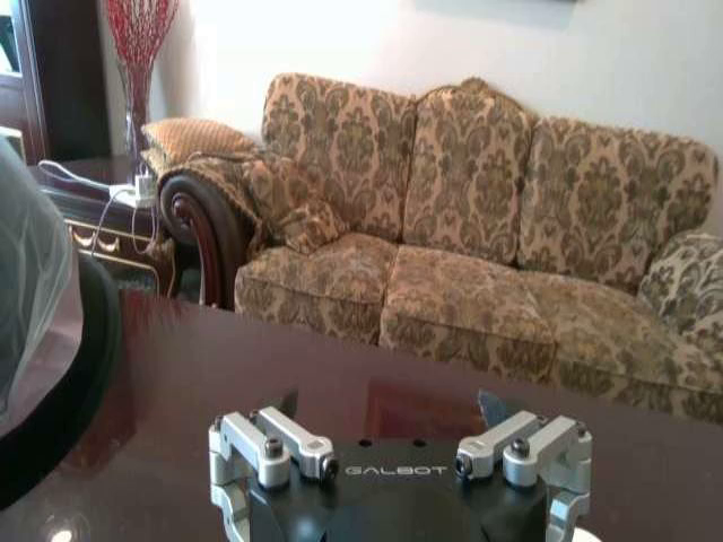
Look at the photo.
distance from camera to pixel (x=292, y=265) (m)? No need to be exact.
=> 1.37 m
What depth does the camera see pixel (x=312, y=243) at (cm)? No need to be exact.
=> 149 cm
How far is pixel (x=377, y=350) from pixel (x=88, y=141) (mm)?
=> 2360 mm
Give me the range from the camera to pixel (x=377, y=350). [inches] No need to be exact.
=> 35 in
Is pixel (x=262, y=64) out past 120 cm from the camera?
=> yes
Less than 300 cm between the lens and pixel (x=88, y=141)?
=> yes
